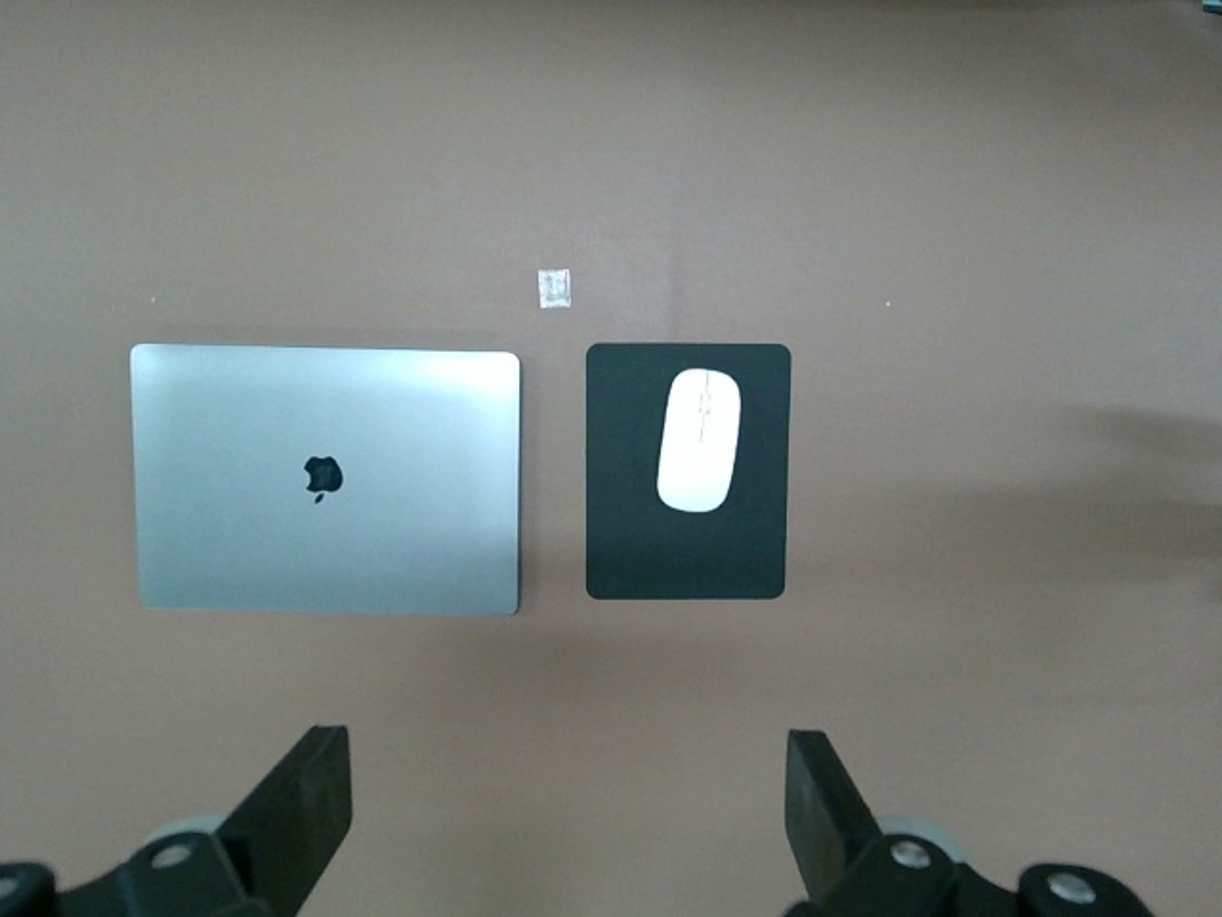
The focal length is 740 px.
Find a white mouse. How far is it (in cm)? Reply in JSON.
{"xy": [701, 440], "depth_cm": 59.3}
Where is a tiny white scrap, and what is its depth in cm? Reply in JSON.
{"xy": [556, 287], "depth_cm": 57.9}
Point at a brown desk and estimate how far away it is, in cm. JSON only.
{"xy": [955, 172], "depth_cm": 57.6}
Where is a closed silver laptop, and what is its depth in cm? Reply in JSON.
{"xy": [327, 480], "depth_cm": 58.2}
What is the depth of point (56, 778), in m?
0.613
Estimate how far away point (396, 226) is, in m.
0.572
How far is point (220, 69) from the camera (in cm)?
55.7
